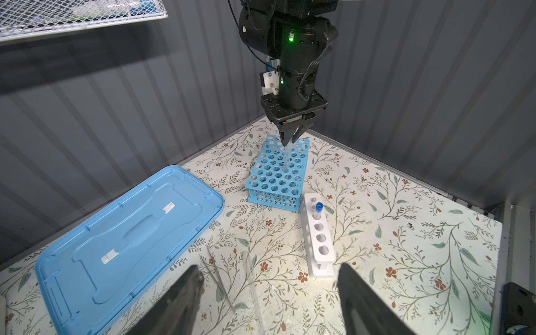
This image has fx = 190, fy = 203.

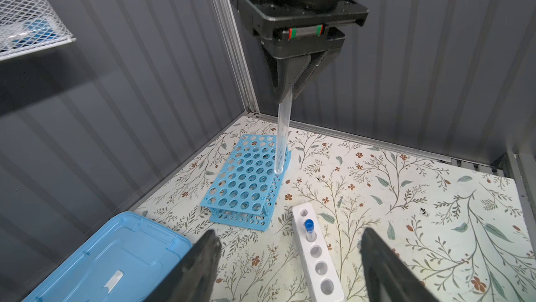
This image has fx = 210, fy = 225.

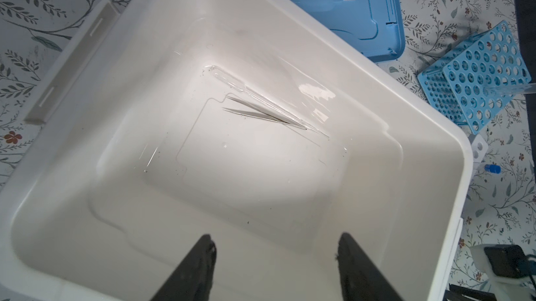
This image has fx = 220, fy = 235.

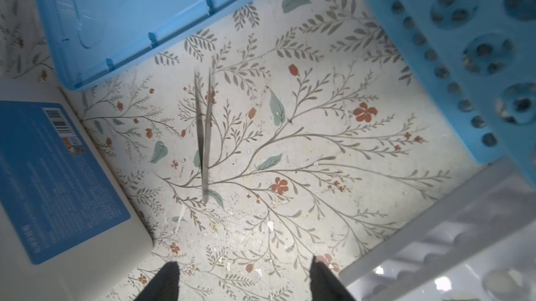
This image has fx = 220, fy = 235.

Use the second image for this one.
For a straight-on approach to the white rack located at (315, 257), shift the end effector 4.3 cm to the right and 22.1 cm down.
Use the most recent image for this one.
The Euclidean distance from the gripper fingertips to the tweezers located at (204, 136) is 15.6 cm.
